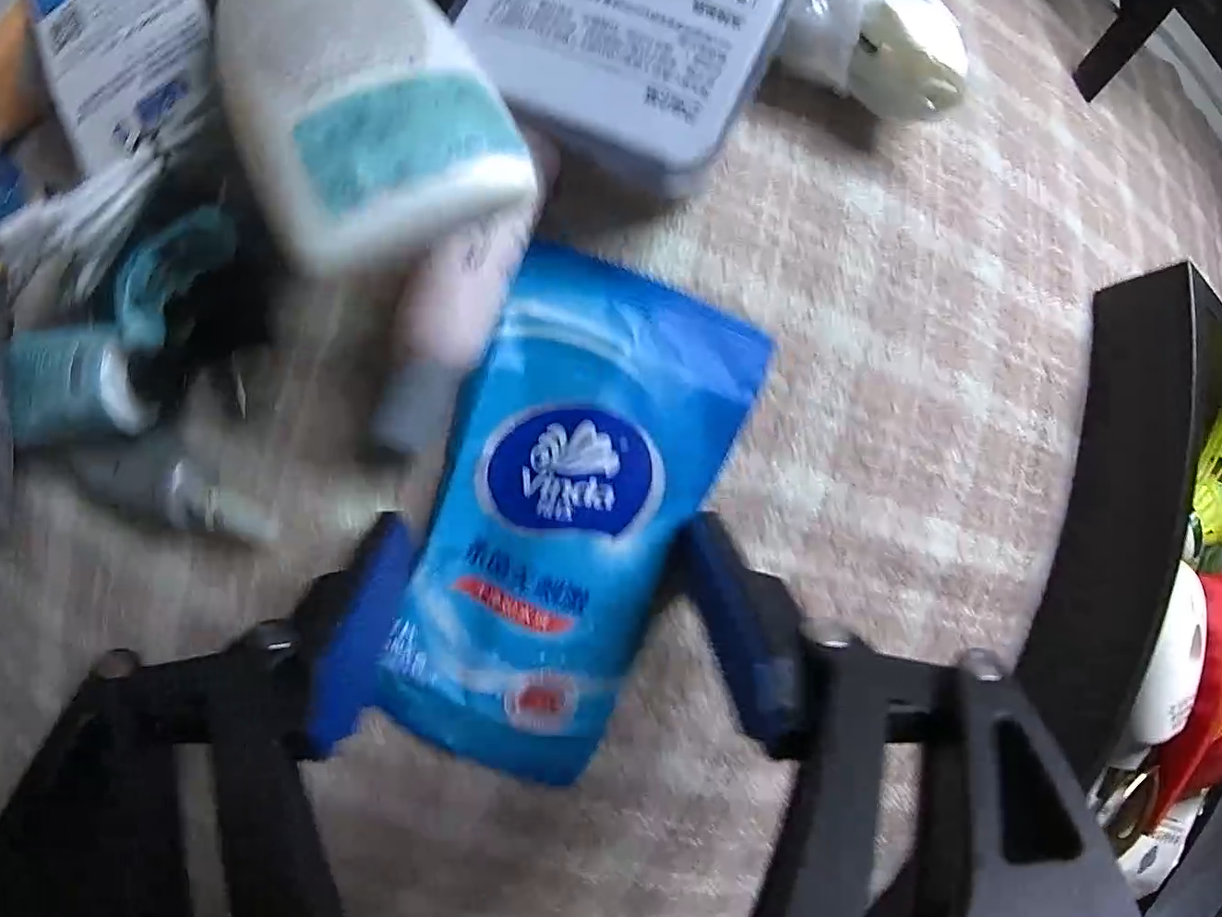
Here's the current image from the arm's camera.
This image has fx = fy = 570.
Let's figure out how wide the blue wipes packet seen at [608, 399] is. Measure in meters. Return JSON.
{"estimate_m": 0.056}
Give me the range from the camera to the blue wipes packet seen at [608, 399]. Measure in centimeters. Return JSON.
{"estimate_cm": 12.8}
